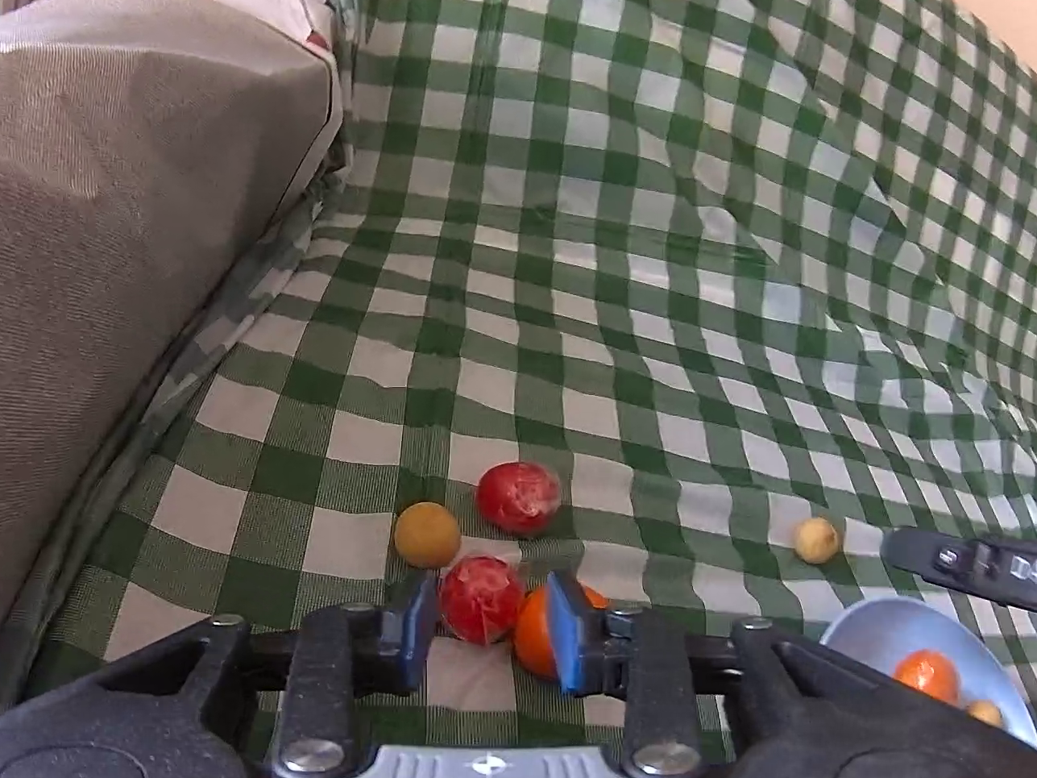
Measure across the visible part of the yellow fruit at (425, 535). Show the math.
Actual size ≈ 2.7 cm
Edge pixels: (392, 533), (461, 538)
Size in the image = √((461 - 392)² + (538 - 533)²) = 69 px
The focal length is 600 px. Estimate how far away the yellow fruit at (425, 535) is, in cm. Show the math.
Depth = focal length · actual size / size in the image = 600 · 2.7 / 69 = 23.5 cm
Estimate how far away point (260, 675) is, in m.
0.09
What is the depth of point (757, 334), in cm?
46.2
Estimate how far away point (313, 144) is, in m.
0.34
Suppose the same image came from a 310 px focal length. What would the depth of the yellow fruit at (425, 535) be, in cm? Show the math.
Depth = focal length · actual size / size in the image = 310 · 2.7 / 69 = 12.1 cm
